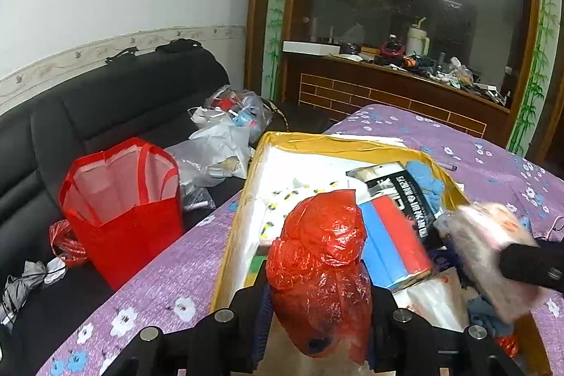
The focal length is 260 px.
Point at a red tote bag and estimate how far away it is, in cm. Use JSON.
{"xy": [120, 204], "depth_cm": 46.4}
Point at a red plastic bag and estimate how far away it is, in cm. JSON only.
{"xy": [316, 274], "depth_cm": 9.0}
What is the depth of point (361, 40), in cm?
119.8
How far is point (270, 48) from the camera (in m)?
1.375
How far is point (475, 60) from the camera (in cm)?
96.6
